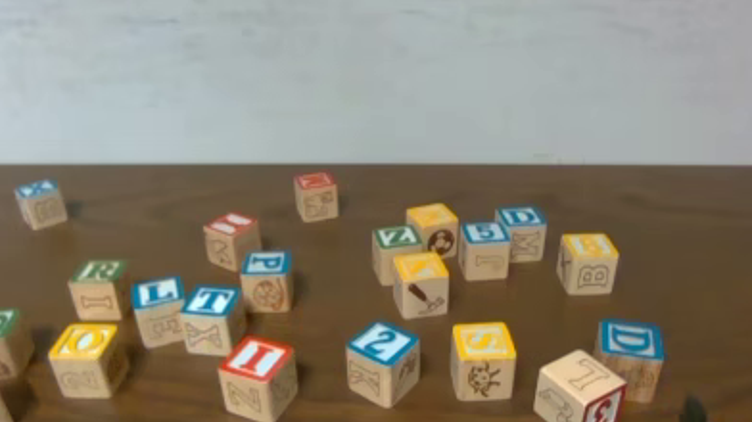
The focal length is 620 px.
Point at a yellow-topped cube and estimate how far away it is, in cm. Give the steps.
Location: (482, 353)
Opposite edges: (483, 323), (483, 399)
Size in the image = 399 - 323 = 76 px
Physical size: about 4.0 cm
Depth = focal length * physical size / size in the image = 620 * 4.0 / 76 = 32.6 cm
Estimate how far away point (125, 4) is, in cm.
55.8
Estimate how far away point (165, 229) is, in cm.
51.2
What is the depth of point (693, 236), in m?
0.465
